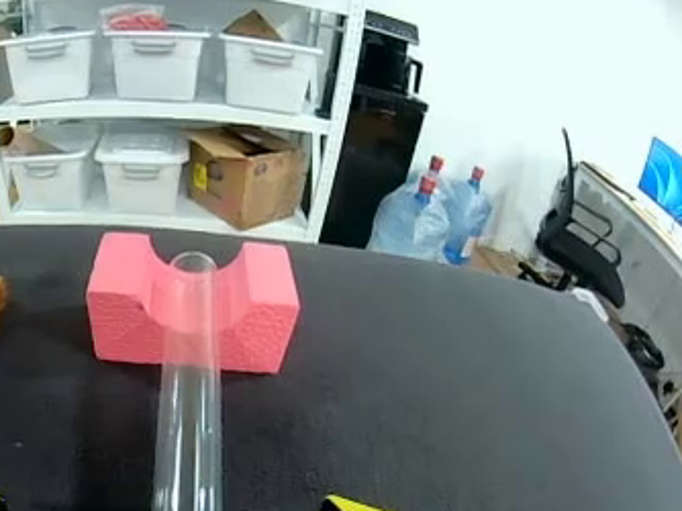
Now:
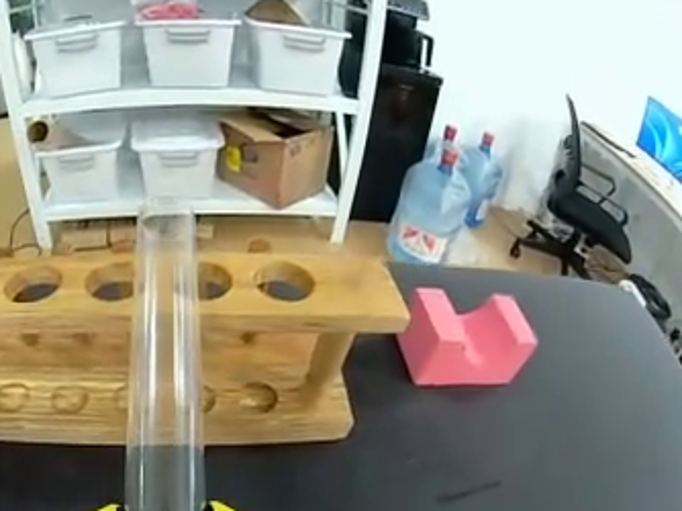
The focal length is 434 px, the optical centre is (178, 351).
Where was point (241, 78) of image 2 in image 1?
[210, 93]
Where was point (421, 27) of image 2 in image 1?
[411, 52]
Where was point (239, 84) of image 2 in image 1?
[206, 99]
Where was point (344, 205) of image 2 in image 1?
[312, 229]
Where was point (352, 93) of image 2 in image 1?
[325, 113]
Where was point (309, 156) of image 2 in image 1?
[276, 176]
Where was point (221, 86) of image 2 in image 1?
[187, 100]
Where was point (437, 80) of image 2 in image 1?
[422, 106]
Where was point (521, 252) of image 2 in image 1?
hidden
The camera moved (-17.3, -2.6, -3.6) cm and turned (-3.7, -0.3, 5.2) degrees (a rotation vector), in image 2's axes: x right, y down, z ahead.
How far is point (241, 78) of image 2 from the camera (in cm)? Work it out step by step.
Same point in image 1: (210, 93)
Lens distortion: too large to triangulate
Depth ≈ 119.5 cm
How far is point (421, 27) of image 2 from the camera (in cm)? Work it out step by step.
Same point in image 1: (411, 52)
Lens distortion: too large to triangulate
Depth ≈ 125.5 cm
